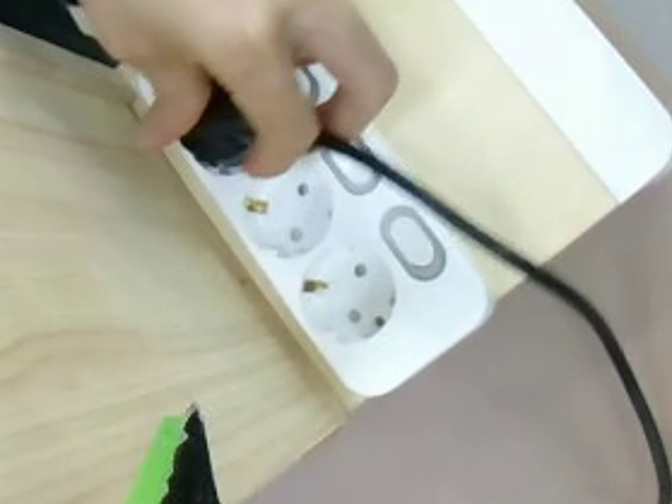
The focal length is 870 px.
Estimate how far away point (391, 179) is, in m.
0.34
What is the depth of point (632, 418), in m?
0.41
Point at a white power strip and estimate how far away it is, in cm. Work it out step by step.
Location: (372, 276)
Opposite edges: (268, 281), (392, 186)
Size in the image = √((392 − 268)² + (281 − 186)²) = 156 px
Real size ≈ 6.3 cm
Distance from the camera = focal length × real size ÷ size in the image = 870 × 6.3 ÷ 156 = 35.1 cm
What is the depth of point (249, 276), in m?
0.38
